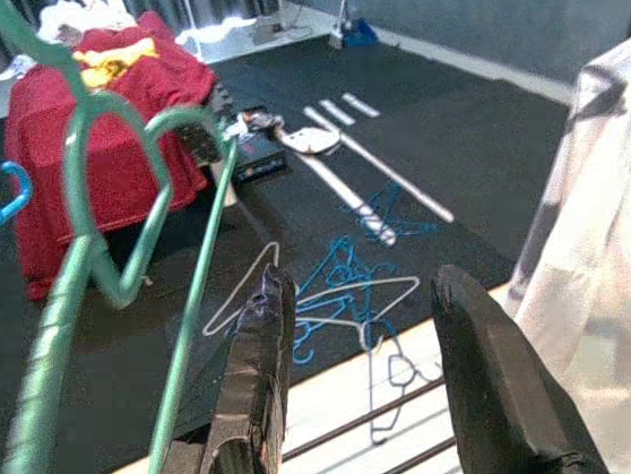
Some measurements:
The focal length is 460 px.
### Which is the far one, the point at column 230, row 343 or the point at column 308, row 192? Reply in plain English.
That's the point at column 308, row 192.

### how much deeper in the frame is the point at column 398, row 223 than the point at column 543, row 447
Reply in plain English.
Something like 124.6 centimeters.

### How far from the camera would you say the point at column 374, row 308 is? Reply in plain English.
Close to 108.0 centimeters.

### If I'm looking through this camera, how far away is the point at column 285, row 260? Reply in plain English.
It's roughly 124.2 centimeters from the lens.

### i need the depth for the point at column 25, row 140
Reply in plain English.
Estimated at 109.4 centimeters.

